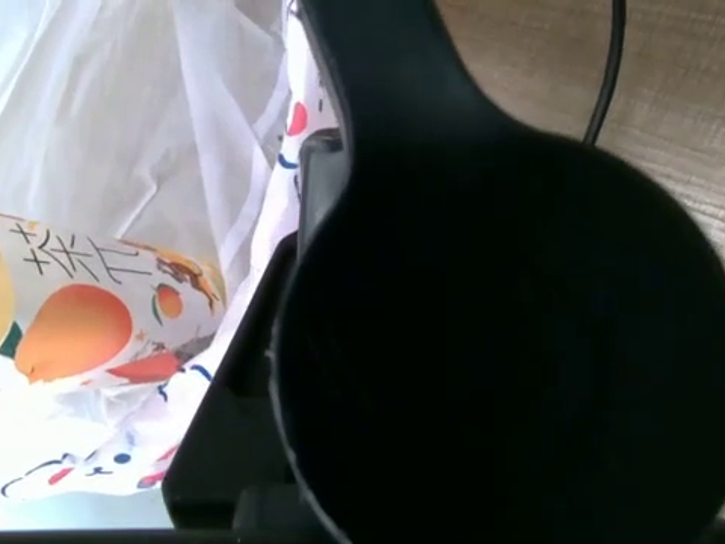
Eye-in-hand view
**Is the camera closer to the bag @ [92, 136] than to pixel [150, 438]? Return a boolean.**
False

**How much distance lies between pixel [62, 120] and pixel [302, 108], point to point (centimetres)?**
~17.6 centimetres

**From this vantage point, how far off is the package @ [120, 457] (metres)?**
~0.169 metres

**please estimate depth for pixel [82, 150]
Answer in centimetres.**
~27.9 centimetres

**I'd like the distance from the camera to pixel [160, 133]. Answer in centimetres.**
~28.4 centimetres

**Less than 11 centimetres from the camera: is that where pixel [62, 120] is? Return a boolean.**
False

